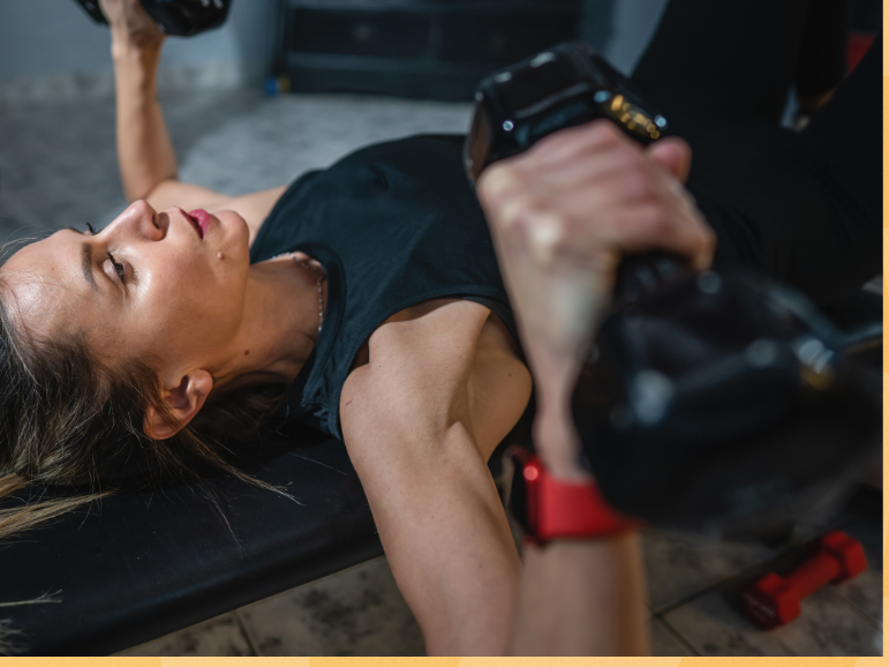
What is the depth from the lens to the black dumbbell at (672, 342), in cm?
46.4
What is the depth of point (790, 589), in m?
1.30
